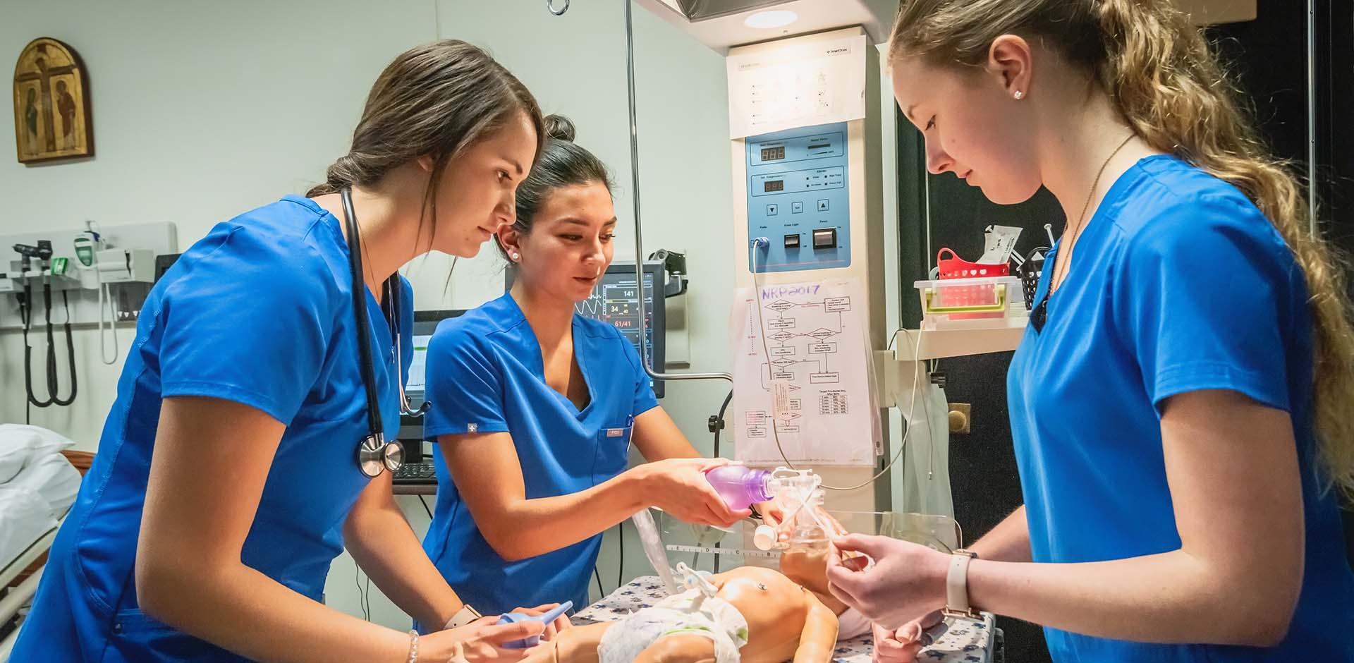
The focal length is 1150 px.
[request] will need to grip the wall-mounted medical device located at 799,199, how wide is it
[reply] 0.21 m
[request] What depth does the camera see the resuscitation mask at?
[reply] 1.78 m
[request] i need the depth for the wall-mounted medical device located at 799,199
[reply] 2.32 m
